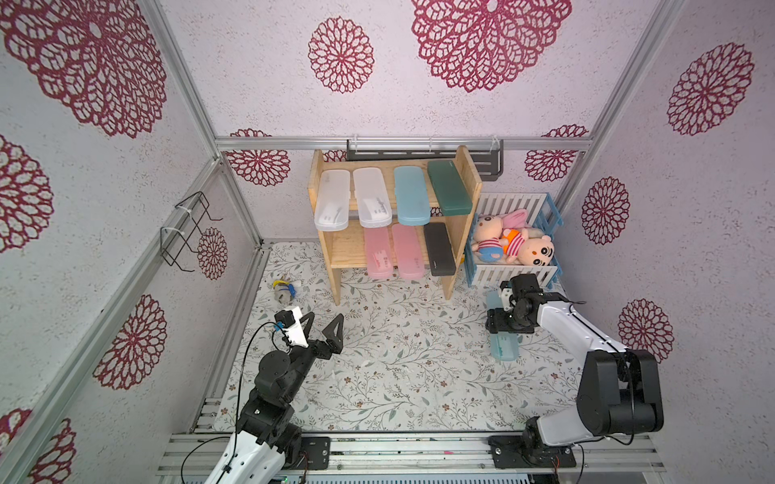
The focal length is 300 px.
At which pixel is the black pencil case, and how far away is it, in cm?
(440, 253), 89.6 cm
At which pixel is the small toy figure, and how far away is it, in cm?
(284, 292), 101.6 cm
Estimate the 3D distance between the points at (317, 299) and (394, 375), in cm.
37.9
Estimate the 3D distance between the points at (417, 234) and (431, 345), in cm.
35.2
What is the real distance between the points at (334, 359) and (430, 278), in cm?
45.3
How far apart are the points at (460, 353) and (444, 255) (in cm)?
31.2
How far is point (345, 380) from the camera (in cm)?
87.5
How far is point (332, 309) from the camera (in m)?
1.035
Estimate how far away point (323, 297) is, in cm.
106.6
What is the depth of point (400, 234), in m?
0.942
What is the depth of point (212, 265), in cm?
97.4
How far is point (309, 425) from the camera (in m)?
0.801
